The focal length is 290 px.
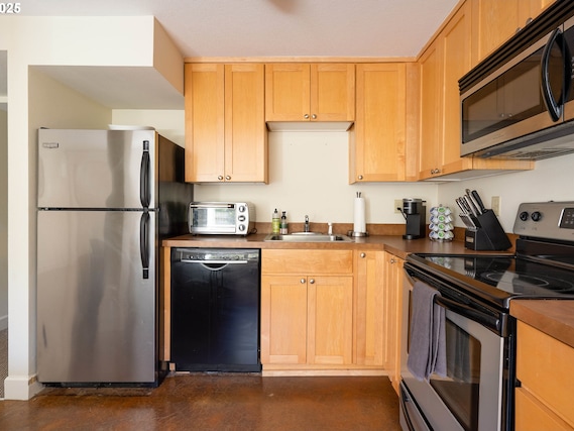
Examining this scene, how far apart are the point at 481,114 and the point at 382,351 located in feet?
5.25

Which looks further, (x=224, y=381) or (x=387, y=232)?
(x=387, y=232)

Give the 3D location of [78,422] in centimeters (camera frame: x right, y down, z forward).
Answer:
(-118, 117, 169)

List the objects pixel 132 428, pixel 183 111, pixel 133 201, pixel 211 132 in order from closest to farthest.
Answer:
pixel 132 428, pixel 133 201, pixel 211 132, pixel 183 111

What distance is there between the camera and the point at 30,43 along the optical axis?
1.92 metres

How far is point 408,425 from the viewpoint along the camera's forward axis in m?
1.44

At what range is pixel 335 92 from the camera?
89.7 inches

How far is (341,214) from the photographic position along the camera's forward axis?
103 inches

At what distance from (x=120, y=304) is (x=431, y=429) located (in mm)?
1878

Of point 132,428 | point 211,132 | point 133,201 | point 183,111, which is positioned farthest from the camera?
point 183,111

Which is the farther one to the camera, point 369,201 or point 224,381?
point 369,201

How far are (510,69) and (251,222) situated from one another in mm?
1978

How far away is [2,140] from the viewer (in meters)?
2.89

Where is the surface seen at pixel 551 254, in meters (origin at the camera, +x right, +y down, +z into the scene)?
(1.19, 0.18, 1.26)

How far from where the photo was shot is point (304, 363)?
2041mm

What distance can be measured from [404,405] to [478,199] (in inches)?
46.9

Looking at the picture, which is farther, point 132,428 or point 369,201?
point 369,201

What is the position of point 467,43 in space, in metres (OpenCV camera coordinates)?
(0.97, -0.92, 1.53)

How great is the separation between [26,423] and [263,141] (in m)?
2.27

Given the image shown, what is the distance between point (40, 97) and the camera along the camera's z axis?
6.60 ft

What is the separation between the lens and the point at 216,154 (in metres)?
2.34

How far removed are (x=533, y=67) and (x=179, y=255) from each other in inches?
82.7

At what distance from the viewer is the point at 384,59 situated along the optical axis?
2252mm
